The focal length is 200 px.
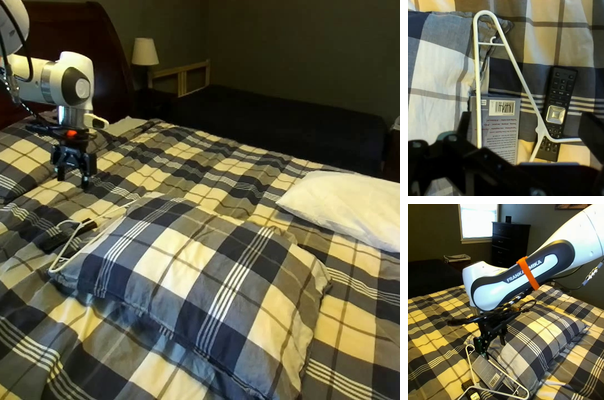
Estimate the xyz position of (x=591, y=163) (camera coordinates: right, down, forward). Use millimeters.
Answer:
(171, 132, 423)

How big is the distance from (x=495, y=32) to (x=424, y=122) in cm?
19.4

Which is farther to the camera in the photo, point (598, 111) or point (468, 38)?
point (598, 111)

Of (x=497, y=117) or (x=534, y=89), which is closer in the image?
(x=497, y=117)

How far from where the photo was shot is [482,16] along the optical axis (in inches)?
13.29

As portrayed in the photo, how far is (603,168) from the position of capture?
9.0 centimetres

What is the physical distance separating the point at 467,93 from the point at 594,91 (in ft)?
0.829

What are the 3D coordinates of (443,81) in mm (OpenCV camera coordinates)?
(-94, -25, 294)

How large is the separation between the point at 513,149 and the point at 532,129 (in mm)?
57

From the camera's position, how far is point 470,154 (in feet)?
0.304

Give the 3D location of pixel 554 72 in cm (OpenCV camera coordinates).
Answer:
(9.2, -5.0, 40.0)

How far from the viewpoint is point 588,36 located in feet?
1.312

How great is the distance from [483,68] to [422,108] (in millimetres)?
140

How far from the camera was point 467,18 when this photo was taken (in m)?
0.329

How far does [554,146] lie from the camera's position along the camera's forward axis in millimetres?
408

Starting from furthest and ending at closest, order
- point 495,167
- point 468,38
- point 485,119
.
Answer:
point 485,119
point 468,38
point 495,167

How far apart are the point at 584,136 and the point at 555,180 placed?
7.8 cm

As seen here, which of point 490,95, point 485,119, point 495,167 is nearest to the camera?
point 495,167

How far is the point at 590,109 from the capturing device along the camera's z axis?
416 millimetres

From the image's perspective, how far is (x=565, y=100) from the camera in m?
0.401

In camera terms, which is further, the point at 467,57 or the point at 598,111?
the point at 598,111

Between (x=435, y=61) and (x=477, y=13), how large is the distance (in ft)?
0.368

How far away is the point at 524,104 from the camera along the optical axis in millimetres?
410
